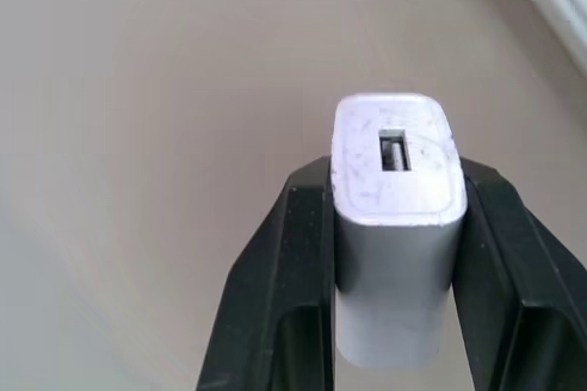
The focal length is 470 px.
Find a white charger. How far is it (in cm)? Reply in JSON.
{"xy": [397, 182], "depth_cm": 8.0}
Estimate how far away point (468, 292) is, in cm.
7.7
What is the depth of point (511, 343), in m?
0.065
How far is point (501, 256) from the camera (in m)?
0.067
